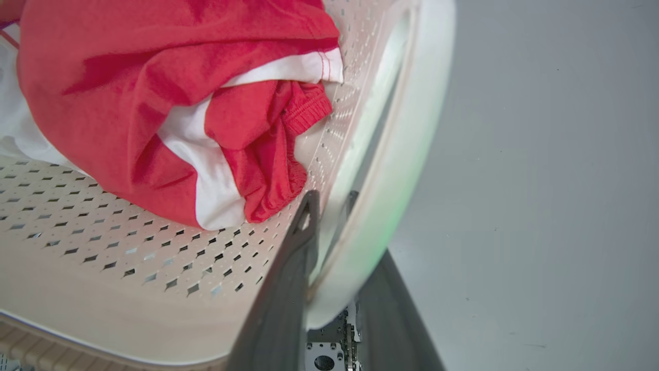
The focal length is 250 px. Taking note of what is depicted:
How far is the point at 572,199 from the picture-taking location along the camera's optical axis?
363mm

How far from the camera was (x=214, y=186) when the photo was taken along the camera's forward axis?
0.623 ft

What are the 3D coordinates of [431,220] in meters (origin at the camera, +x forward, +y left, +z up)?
(0.348, -0.147, -0.052)

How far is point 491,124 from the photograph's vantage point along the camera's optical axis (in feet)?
1.276

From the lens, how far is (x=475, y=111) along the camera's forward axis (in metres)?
0.391

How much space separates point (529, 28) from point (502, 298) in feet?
1.341

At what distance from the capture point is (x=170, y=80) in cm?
16.7

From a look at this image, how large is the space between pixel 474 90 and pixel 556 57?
0.136 metres

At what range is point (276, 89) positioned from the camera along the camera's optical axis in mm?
199

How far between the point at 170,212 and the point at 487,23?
49.0 cm

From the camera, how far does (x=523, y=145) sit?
0.392 m

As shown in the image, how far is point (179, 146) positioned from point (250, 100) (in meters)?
0.061

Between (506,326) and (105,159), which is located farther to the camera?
(506,326)

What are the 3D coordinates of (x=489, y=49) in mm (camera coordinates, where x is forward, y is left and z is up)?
(384, -256, 208)

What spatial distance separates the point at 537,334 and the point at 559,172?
0.815 ft

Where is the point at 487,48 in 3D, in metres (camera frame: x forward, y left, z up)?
(0.383, -0.253, 0.209)

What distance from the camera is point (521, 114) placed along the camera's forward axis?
0.392m

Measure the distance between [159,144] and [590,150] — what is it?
57.8 cm

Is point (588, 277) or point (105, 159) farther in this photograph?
point (588, 277)

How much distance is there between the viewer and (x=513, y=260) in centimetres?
34.9
